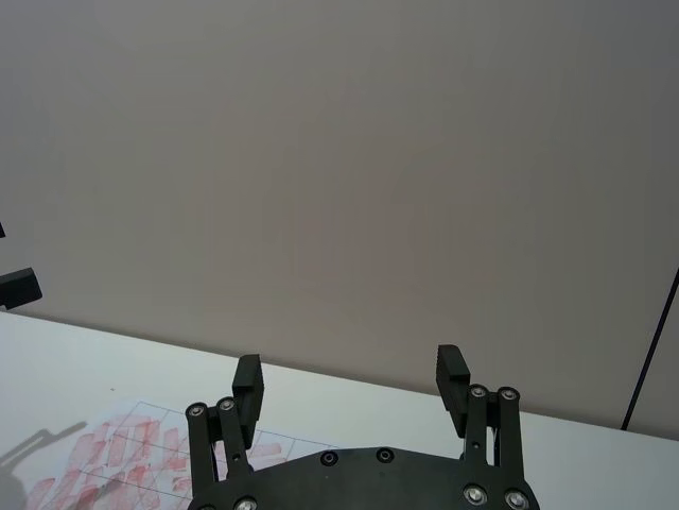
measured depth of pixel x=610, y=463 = 37.1 cm
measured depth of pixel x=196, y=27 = 34.1 cm
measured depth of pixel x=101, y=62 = 37.4 cm
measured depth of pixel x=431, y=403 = 42.2 cm
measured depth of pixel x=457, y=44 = 30.2 cm
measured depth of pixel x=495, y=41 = 29.7 cm
